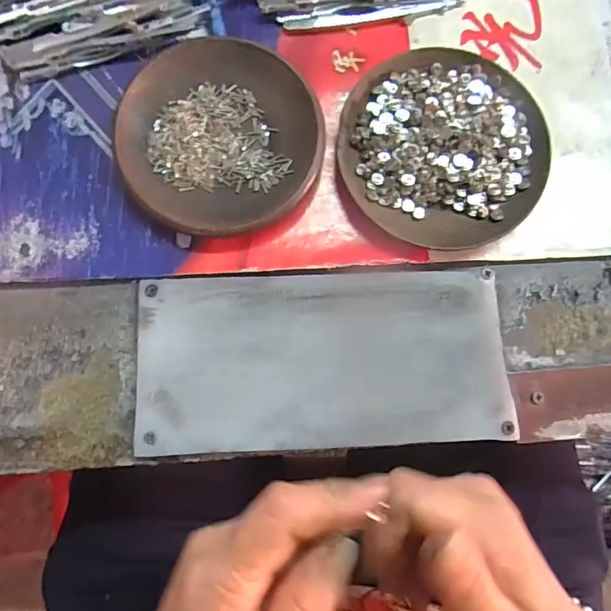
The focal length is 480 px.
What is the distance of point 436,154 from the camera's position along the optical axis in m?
0.264

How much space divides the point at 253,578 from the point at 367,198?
0.630 ft

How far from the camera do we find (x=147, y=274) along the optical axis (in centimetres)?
26.7

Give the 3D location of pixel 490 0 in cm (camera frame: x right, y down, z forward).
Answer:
(11.4, -18.8, 29.5)

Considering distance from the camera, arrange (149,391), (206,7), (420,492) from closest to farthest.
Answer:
(420,492) < (149,391) < (206,7)

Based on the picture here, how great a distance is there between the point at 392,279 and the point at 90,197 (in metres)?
0.178

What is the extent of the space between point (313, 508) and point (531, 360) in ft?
0.527

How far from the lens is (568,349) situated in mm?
270

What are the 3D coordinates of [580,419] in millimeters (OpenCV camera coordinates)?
(150, 62, 261)

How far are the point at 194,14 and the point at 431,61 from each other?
0.144 m

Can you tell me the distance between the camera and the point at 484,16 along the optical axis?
29.5cm

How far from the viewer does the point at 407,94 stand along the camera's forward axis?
271mm

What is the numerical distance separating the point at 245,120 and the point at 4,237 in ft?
0.497

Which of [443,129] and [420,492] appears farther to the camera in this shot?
[443,129]

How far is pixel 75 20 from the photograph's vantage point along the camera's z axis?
0.275 m

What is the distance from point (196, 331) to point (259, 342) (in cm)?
3.4

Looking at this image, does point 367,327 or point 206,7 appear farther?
point 206,7

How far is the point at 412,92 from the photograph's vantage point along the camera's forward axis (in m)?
0.270

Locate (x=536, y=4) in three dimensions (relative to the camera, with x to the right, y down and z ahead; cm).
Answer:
(14.3, -18.6, 29.7)

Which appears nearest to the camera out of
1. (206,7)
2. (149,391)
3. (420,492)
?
(420,492)

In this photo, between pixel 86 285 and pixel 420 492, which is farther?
pixel 86 285

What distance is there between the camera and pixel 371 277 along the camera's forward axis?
0.267 metres

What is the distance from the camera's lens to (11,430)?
259 mm
